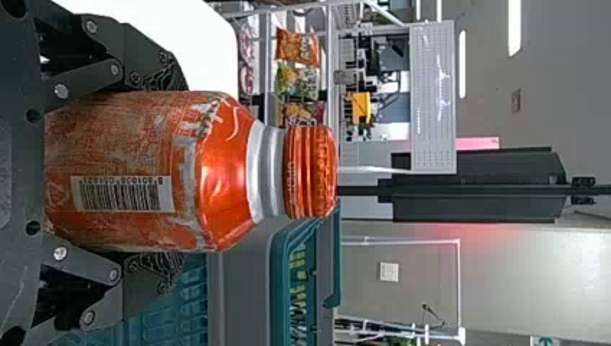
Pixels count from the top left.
From where the picture was taken, the spot at column 359, row 104 is about seven hundred thirty centimetres away.
Along the camera's viewing axis, the spot at column 584, row 274 is one hundred eighty-eight centimetres out.
Between the spot at column 480, row 108 and the spot at column 412, row 303, the one more in the foreground is the spot at column 412, row 303.
In camera coordinates, the spot at column 428, row 287 has a depth of two hundred ten centimetres.
The spot at column 376, row 234 sits two hundred twenty centimetres from the camera.
The camera depth at the spot at column 384, row 300 is two hundred seventeen centimetres.
